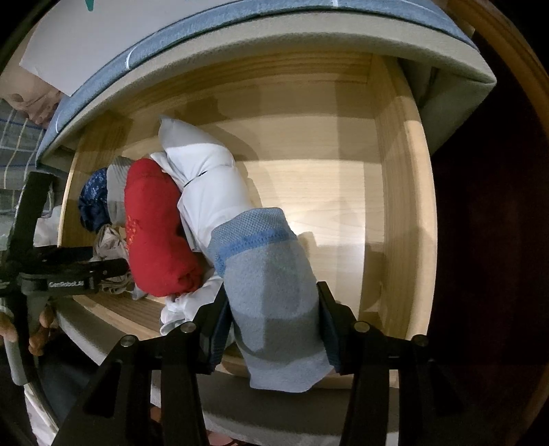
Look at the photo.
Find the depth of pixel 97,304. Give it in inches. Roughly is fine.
6in
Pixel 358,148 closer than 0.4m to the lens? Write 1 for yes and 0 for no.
1
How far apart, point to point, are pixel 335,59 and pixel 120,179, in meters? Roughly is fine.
0.28m
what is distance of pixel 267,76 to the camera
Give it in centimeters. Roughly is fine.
21cm
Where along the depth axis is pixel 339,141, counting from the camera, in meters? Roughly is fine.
0.19m
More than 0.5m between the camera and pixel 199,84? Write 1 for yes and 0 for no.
0
